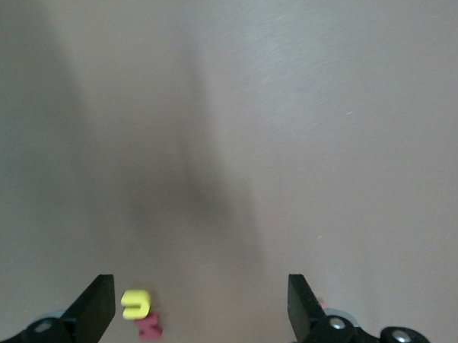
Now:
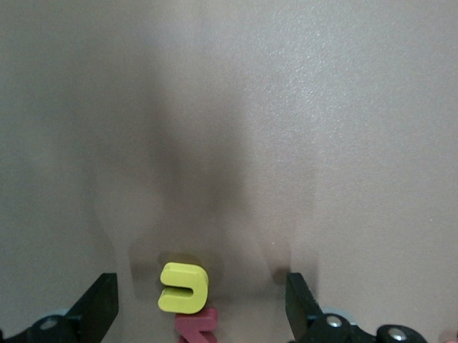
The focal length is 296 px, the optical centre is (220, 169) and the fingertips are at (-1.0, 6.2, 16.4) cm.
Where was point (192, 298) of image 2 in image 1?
[140, 310]
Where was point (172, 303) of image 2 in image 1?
[130, 315]
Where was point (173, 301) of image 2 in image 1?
[130, 313]
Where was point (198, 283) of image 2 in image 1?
[143, 302]
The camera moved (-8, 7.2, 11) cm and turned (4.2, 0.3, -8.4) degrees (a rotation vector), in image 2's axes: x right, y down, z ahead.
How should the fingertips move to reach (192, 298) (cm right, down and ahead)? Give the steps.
Same point in image 1: (140, 310)
Lens distortion: small
With the camera's turn undone = (140, 310) rotated by (-4.2, -0.3, 8.4) degrees = (113, 324)
Disparity in x = 113 − 192 = -79 px
Pixels from centre = 113 − 220 = -107 px
Depth = (focal length × move right − pixels from centre × move ahead) / disparity = (296 × (-8) − (-107) × 11) / (-79) = (-2368 − (-1177)) / (-79) = -1191 / (-79) = 15.1 cm
Right of the camera = (x − centre x) × depth / focal length = (192 − 220) × 15.1 / 296 = -1.4 cm
Down from the camera = (y − centre y) × depth / focal length = (298 − 169) × 15.1 / 296 = 6.6 cm
Offset = (right, down, depth) − fingertips = (-1.4, 6.6, 15.1) − (-1.0, 6.2, 16.4) = (-0.4, 0.4, -1.3) cm
Would the fingertips close on that exact spot? yes
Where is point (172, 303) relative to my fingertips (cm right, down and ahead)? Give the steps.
Same point in image 1: (130, 315)
Lens distortion: small
With the camera's turn undone = (130, 315) rotated by (-4.2, -0.3, 8.4) degrees = (102, 328)
Disparity in x = 102 − 172 = -70 px
Pixels from centre = 102 − 220 = -118 px
Depth = (focal length × move right − pixels from centre × move ahead) / disparity = (296 × (-8) − (-118) × 11) / (-70) = (-2368 − (-1298)) / (-70) = -1070 / (-70) = 15.3 cm
Right of the camera = (x − centre x) × depth / focal length = (172 − 220) × 15.3 / 296 = -2.5 cm
Down from the camera = (y − centre y) × depth / focal length = (303 − 169) × 15.3 / 296 = 6.9 cm
Offset = (right, down, depth) − fingertips = (-2.5, 6.9, 15.3) − (-1.0, 6.2, 16.4) = (-1.5, 0.7, -1.1) cm
Would the fingertips close on that exact spot? yes
